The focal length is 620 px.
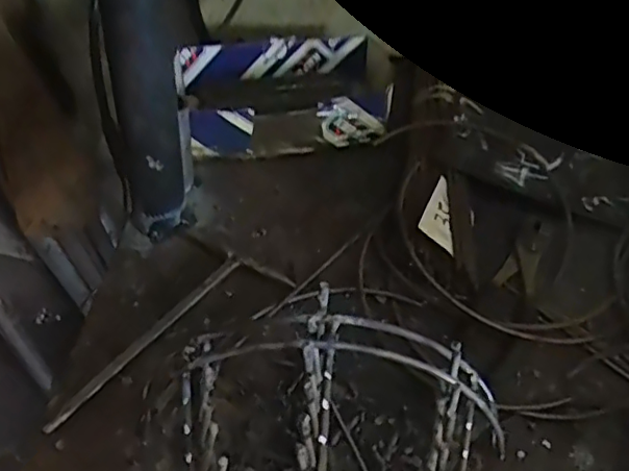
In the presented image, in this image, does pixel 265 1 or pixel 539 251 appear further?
pixel 265 1

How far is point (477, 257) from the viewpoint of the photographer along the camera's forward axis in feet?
1.856

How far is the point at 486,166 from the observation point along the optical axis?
0.625m

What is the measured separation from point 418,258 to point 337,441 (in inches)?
6.95

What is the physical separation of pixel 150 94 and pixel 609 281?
434mm

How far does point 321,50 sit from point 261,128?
141 mm

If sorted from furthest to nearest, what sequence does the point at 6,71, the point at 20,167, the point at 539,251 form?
the point at 20,167 → the point at 6,71 → the point at 539,251

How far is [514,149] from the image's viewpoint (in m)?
0.648

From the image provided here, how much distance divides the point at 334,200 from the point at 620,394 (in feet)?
1.002

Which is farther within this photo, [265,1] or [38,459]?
[265,1]

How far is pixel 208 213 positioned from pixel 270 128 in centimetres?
11.2

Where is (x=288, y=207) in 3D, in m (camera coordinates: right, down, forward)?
(-0.026, -0.028, 0.622)

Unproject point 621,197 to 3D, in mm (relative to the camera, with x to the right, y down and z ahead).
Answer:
(308, -38, 623)

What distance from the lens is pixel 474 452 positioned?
1.493ft

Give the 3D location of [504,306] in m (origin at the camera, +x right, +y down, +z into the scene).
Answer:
(0.169, 0.063, 0.551)

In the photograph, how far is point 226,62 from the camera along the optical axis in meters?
0.717

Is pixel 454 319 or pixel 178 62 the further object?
pixel 178 62

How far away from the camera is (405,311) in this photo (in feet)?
1.757

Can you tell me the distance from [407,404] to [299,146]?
31.0 cm

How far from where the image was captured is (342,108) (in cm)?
64.2

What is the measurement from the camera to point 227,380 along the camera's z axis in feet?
1.572

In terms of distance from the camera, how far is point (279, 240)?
0.591m

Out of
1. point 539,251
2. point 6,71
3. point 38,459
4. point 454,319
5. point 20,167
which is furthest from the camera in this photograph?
point 20,167
